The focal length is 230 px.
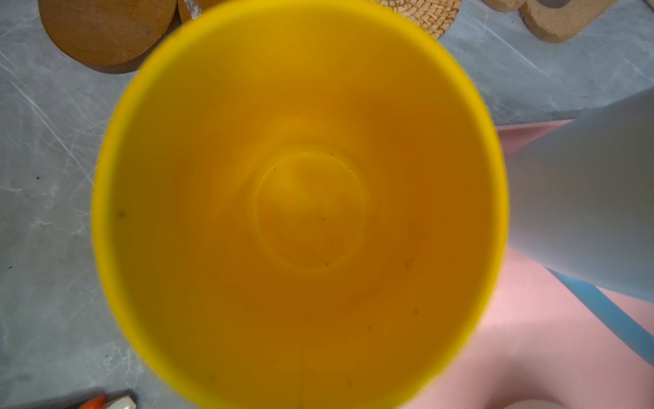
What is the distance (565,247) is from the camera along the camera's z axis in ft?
0.332

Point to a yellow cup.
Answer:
(300, 212)

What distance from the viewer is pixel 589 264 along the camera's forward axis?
9.4 cm

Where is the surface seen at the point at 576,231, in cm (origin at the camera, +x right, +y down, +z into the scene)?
(10.5, 1.2, 9.3)

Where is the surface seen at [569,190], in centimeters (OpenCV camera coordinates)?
(10.4, -0.4, 9.5)

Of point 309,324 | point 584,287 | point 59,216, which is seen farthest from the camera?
point 59,216

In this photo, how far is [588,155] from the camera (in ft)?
0.293

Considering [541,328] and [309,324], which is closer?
[309,324]

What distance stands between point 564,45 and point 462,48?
76mm

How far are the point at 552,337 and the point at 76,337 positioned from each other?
348mm

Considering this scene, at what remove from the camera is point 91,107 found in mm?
184

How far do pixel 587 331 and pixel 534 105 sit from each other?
154mm

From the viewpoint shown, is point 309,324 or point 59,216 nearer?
point 309,324

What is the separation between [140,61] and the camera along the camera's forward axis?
0.587ft

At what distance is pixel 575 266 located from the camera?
10.2cm

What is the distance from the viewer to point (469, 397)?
15.9 cm

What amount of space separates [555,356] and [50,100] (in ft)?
1.381

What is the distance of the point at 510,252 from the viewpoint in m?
0.164
